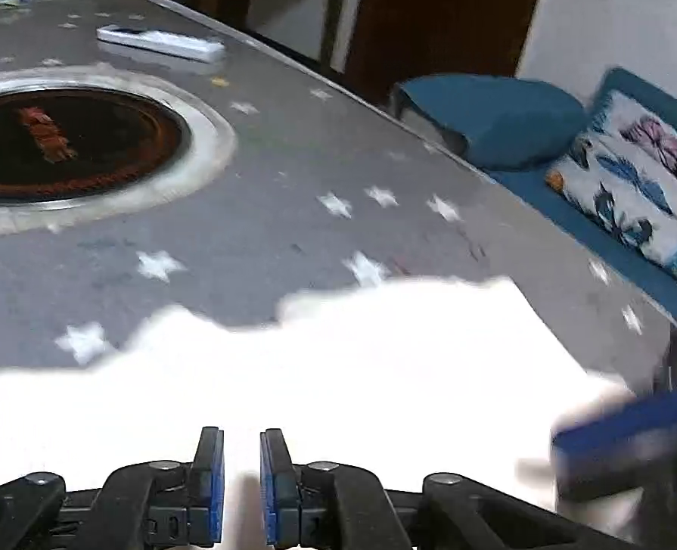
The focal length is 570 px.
| the spot at (381, 166) distance from lens | 18.1 inches |
| the spot at (276, 38) distance from lens | 111.9 inches |
| the spot at (355, 246) distance from lens | 13.7 inches |
| the spot at (615, 85) distance from lens | 60.2 inches |
| the spot at (512, 180) distance from lens | 53.1 inches |
| the spot at (271, 169) distance from lens | 16.0 inches |
